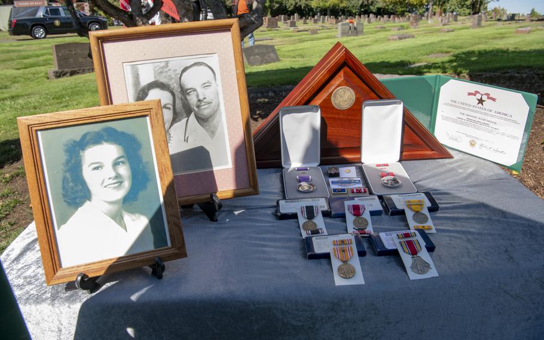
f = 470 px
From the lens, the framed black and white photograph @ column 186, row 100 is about one hundred thirteen centimetres away.
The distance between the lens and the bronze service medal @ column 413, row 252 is one hundred four centimetres.
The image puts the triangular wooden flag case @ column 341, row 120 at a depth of one hundred forty-nine centimetres.
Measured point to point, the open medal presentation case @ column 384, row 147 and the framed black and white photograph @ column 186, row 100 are sixty-three centimetres apart.
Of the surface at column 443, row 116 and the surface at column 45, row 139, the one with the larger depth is the surface at column 443, row 116.
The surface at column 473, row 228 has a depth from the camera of one hundred fourteen centimetres.
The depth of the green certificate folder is one hundred fifty-four centimetres.
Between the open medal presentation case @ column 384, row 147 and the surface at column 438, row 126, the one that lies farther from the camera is the surface at column 438, row 126.
